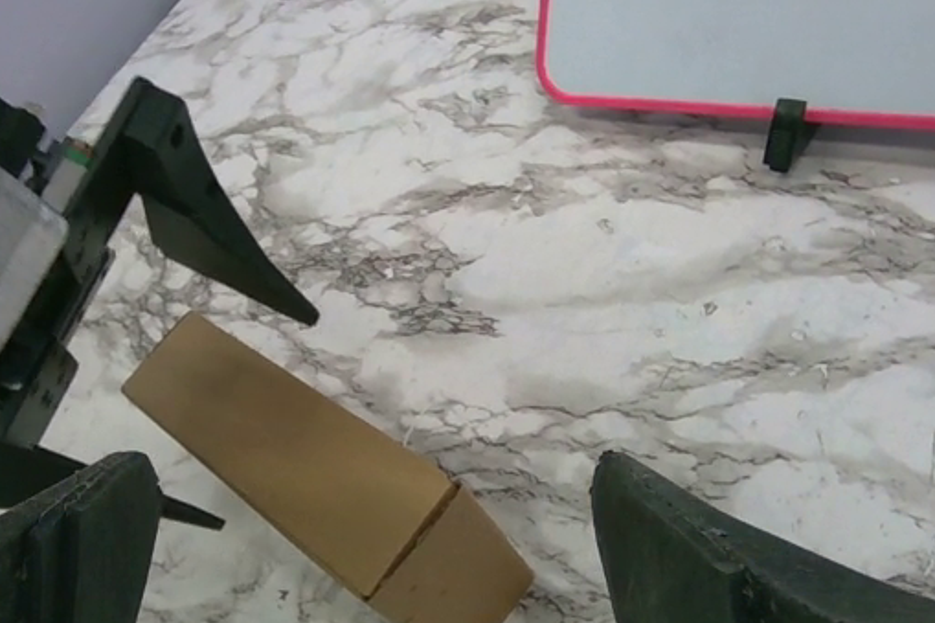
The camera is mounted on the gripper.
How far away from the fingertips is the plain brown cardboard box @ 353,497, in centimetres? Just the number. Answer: 13.7
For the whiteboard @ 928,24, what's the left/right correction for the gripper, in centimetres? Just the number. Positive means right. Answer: 23.1
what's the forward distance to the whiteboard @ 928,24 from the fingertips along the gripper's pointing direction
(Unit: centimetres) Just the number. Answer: 24.7
